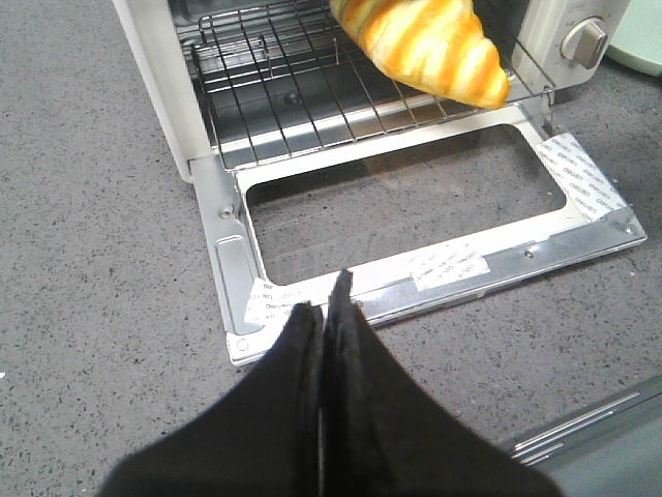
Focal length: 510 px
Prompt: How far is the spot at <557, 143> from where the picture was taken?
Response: 38 centimeters or so.

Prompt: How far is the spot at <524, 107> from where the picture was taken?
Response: 41 centimeters or so.

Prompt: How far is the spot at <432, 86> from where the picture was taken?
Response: 35 centimeters or so.

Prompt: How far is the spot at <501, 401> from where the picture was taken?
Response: 31 centimeters or so.

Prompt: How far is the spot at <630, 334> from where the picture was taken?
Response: 34 centimeters or so.

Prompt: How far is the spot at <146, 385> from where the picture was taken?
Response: 32 centimeters or so.

